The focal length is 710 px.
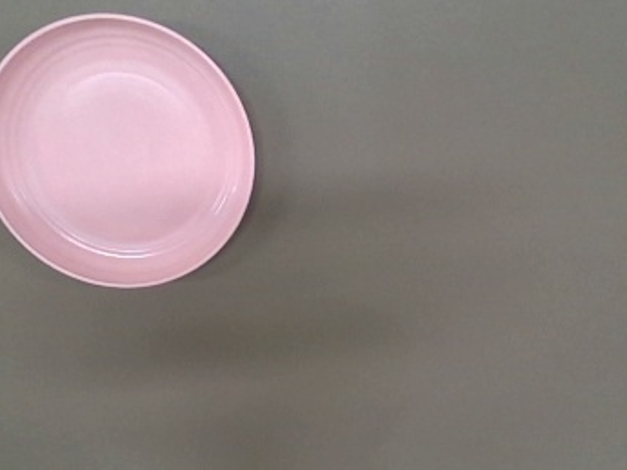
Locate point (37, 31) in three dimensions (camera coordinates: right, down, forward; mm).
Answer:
(-189, -138, 494)

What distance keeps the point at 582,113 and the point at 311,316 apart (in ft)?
0.875

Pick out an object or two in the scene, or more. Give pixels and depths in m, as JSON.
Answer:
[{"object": "pink plate", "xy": [117, 151], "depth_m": 0.536}]

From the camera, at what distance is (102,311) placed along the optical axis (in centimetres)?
57.5

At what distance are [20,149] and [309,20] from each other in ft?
0.762

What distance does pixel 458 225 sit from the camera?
57.5 centimetres

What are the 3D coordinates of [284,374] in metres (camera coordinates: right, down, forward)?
(-0.025, 0.122, 0.602)

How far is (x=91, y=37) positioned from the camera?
1.663 ft

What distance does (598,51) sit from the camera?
0.544m

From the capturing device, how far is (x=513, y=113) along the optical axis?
1.812 feet

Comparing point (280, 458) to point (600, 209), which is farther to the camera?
point (280, 458)

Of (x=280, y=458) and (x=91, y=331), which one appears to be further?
(x=280, y=458)

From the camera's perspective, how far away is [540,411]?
2.067 ft

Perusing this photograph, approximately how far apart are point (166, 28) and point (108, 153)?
10.4 centimetres

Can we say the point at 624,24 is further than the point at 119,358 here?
No

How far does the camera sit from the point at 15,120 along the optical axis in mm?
519

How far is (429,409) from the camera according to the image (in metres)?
0.621

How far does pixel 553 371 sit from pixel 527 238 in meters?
0.129
